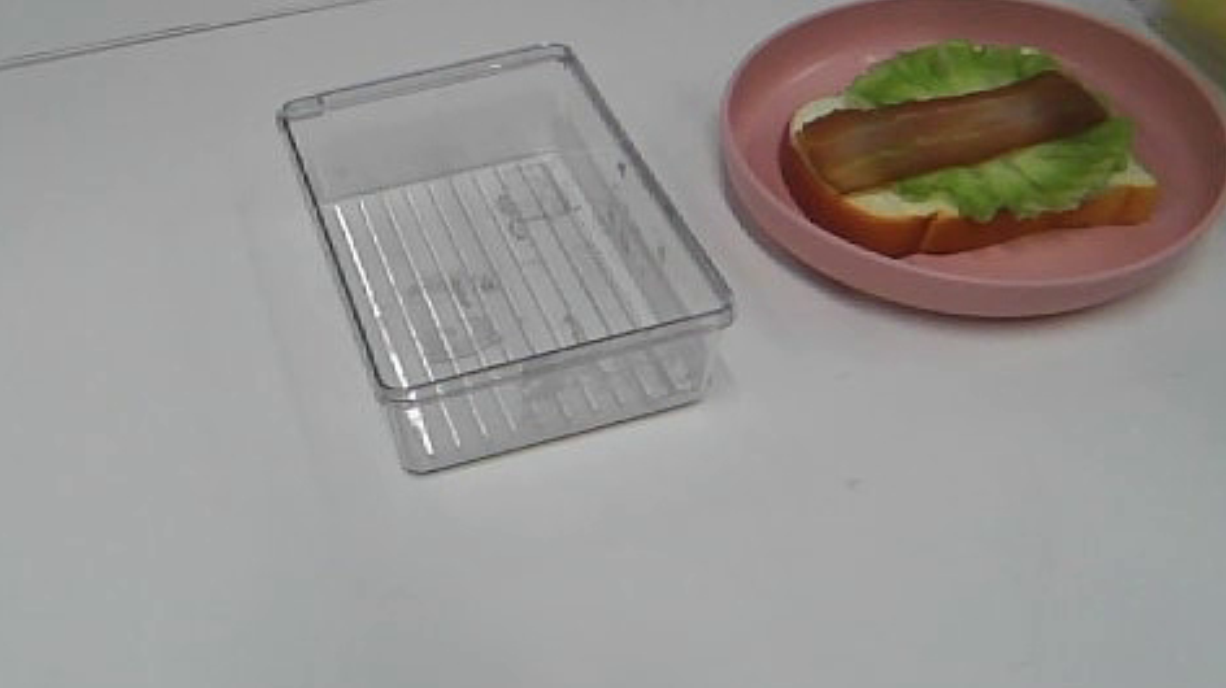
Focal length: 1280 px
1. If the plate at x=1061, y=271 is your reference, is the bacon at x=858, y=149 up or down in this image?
up
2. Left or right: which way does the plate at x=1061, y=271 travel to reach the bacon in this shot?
left
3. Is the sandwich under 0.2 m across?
Yes.
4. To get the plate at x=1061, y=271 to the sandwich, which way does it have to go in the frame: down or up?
up
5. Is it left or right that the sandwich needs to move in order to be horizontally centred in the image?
left
